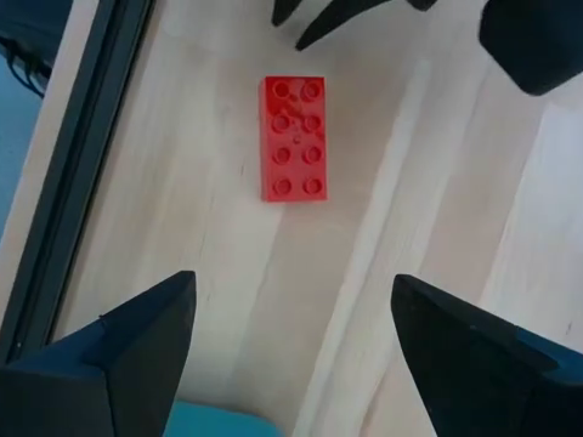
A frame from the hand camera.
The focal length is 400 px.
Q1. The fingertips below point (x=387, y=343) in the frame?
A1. no

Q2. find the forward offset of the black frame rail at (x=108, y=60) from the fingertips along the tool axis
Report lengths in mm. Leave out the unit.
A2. 112

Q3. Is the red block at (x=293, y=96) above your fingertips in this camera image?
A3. yes

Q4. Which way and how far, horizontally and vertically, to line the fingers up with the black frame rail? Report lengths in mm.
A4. left: 85, up: 65

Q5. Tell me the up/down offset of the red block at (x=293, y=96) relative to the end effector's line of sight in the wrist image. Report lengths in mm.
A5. up: 47

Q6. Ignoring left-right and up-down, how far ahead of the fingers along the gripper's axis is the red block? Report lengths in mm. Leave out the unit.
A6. 117

